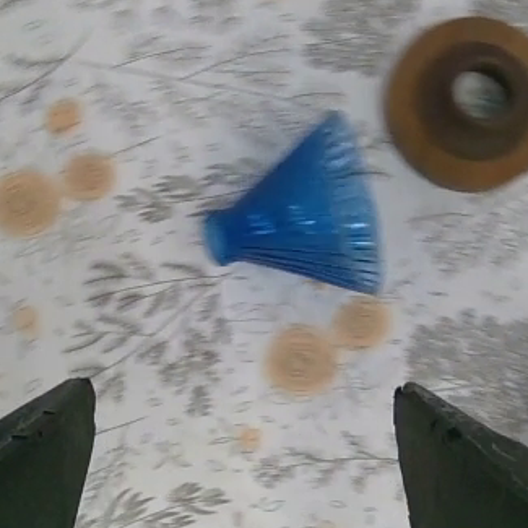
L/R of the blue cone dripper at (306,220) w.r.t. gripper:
Right
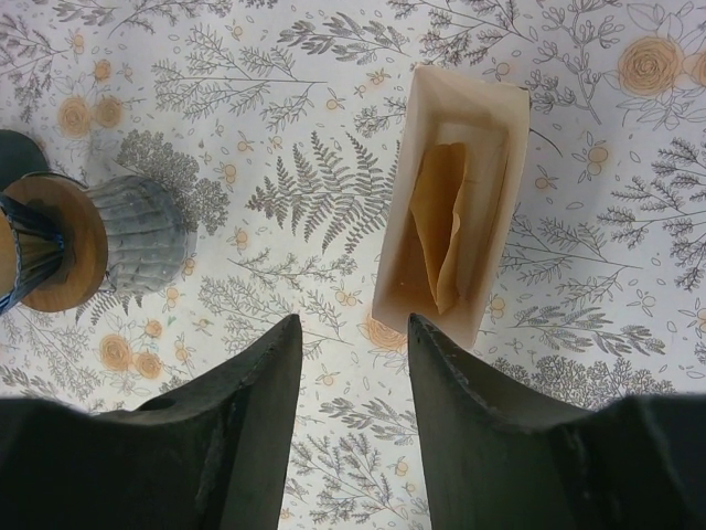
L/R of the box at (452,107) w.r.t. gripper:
Right
